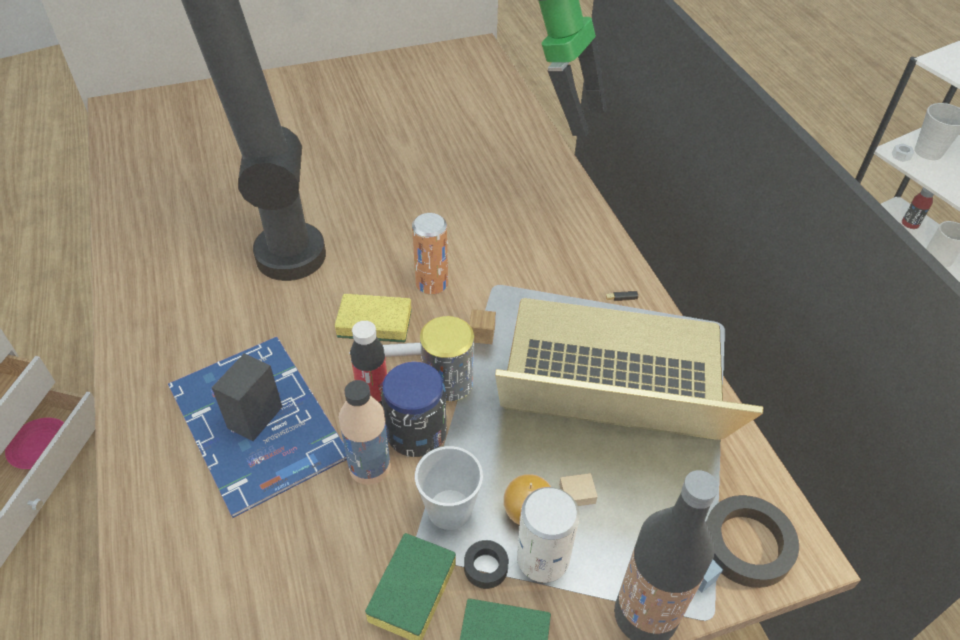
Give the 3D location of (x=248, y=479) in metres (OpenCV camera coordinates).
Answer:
(-0.306, 0.211, 1.061)

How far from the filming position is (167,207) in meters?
1.435

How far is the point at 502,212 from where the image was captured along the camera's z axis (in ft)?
4.718

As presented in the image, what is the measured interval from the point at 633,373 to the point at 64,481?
158.7 centimetres

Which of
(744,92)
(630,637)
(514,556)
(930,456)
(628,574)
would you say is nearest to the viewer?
(628,574)

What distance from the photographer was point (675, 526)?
772mm

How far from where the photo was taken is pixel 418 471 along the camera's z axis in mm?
985

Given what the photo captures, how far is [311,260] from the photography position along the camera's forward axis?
1.305 metres

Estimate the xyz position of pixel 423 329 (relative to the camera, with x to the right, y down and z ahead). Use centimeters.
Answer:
(-7.8, 1.3, 110.5)

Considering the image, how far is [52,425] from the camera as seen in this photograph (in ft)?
7.003

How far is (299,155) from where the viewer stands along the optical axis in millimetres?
1218

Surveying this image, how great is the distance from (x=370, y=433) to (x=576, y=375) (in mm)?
341

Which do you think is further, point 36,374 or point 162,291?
point 36,374

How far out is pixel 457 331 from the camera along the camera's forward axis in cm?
110.2

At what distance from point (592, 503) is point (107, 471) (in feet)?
2.127

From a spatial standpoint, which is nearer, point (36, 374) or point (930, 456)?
point (930, 456)

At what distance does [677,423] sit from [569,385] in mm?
199

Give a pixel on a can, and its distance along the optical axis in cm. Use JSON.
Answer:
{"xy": [547, 534], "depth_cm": 89.1}
